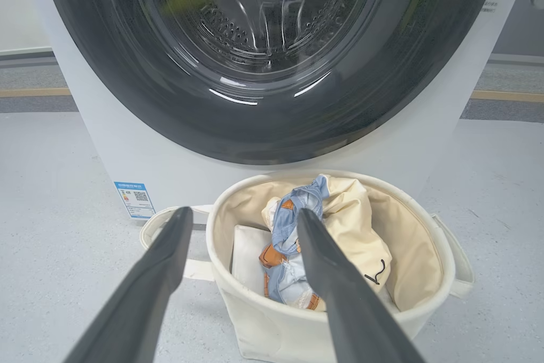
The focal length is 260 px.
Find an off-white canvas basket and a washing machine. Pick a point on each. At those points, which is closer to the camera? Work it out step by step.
Off-white canvas basket: at (282, 332), depth ≈ 32.2 cm
Washing machine: at (230, 90), depth ≈ 38.6 cm
Compare the depths: 32.2 < 38.6
Closer: off-white canvas basket
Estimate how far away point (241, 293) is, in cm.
28.6
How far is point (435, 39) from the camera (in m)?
0.281
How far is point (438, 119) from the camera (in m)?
0.383
